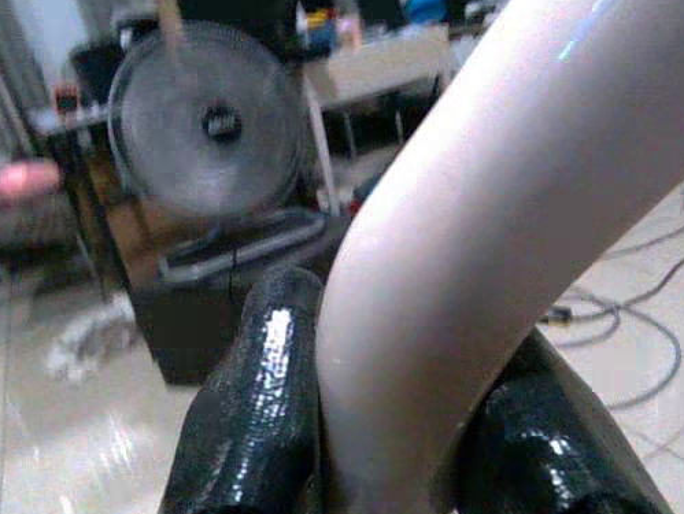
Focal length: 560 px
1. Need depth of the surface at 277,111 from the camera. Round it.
45 inches.
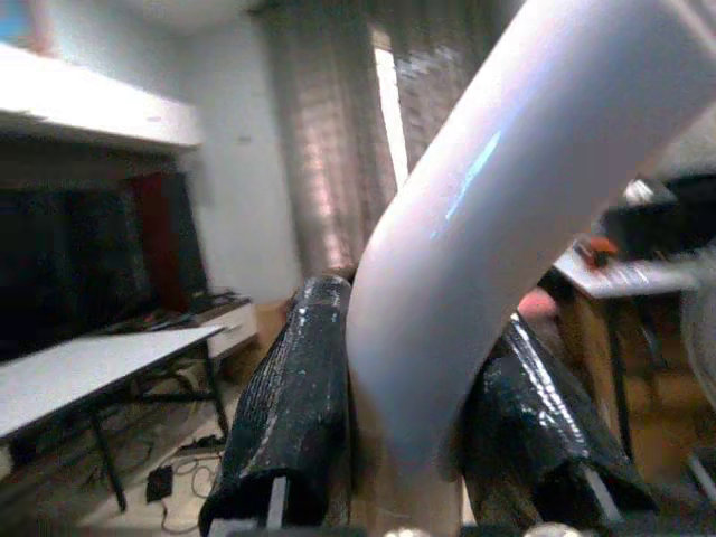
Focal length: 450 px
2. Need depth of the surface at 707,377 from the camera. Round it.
27 inches.
